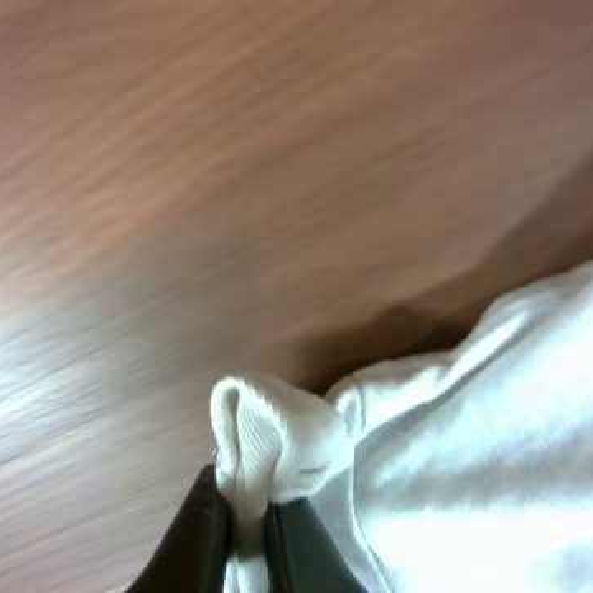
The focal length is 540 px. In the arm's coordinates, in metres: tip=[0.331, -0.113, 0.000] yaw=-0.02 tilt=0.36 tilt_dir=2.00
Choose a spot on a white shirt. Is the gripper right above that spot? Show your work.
White shirt: pixel (590, 396)
Going straight down, the gripper lands at: (263, 465)
Error right in the picture ≈ 0.059 m
Error up in the picture ≈ 0.016 m
Picture right, in the arm's axes = (cos(yaw), sin(yaw)) = (cos(-0.02), sin(-0.02)) = (1.000, -0.020)
Picture up, in the arm's axes = (-sin(yaw), cos(yaw)) = (0.020, 1.000)
Move = error right × picture right + error up × picture up = 0.059 × (1.000, -0.020) + 0.016 × (0.020, 1.000) = (0.059, 0.015) m
Goal = tip + move = (0.331, -0.113) + (0.059, 0.015) = (0.390, -0.098) m
Distance to move = √(0.059² + 0.015²) = 0.061 m
Lined up (within 0.02 m)? 0.061 ≥ 0.02, so no
